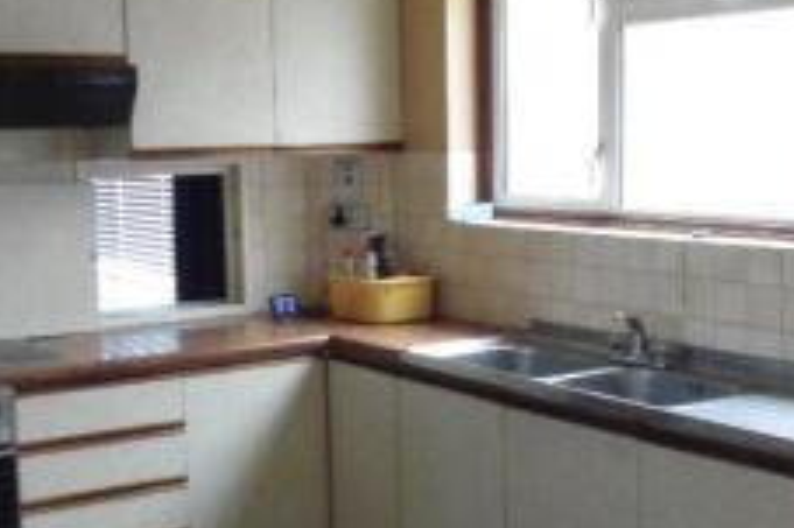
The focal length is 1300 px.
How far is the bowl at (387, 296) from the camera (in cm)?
452.4
